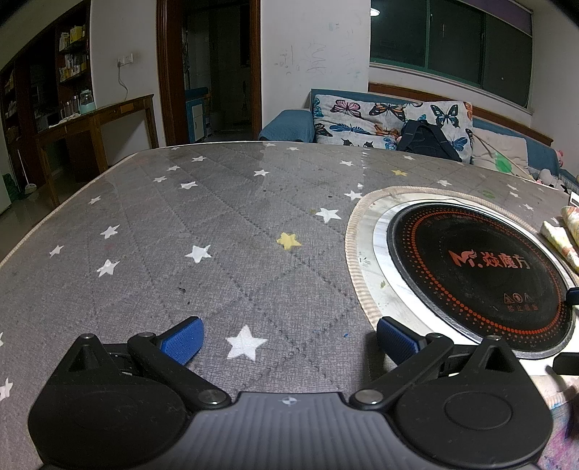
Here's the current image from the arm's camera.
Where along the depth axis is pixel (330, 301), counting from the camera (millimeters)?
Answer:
159 millimeters
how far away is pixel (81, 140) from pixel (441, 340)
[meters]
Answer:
2.723 meters
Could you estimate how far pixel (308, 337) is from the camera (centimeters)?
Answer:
13.7 centimeters
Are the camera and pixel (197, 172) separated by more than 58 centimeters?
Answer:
No
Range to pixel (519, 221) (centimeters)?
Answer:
27.5 centimeters
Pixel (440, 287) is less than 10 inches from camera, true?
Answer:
Yes
